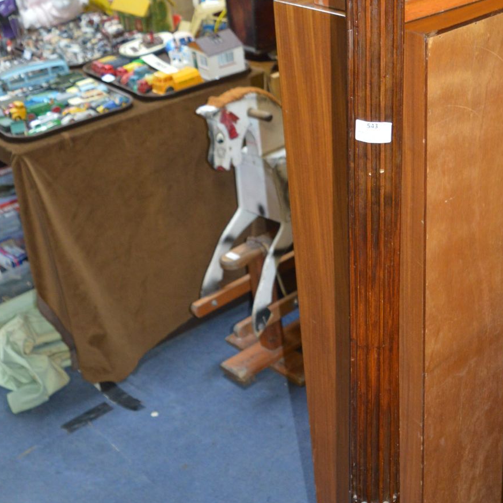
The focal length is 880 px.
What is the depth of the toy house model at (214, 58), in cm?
294.9
